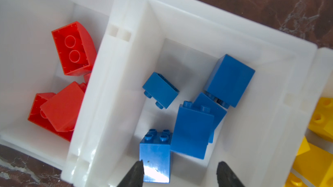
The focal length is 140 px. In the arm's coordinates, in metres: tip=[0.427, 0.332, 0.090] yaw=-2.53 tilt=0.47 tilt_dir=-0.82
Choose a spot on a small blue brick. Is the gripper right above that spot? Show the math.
Small blue brick: pixel (155, 156)
Going straight down, the gripper lands at: (182, 149)
Error right in the picture ≈ -0.028 m
Error up in the picture ≈ -0.013 m
Picture right, in the arm's axes = (cos(yaw), sin(yaw)) = (cos(-2.53), sin(-2.53)) = (-0.819, -0.574)
Picture up, in the arm's axes = (-sin(yaw), cos(yaw)) = (0.574, -0.819)
Move = error right · picture right + error up · picture up = -0.028 · (-0.819, -0.574) + (-0.013) · (0.574, -0.819) = (0.015, 0.027) m
Target = tip + move = (0.427, 0.332) + (0.015, 0.027) = (0.442, 0.359) m
Length of the move = √(0.015² + 0.027²) = 0.031 m
Lined up (within 0.02 m)? 0.031 ≥ 0.02, so no
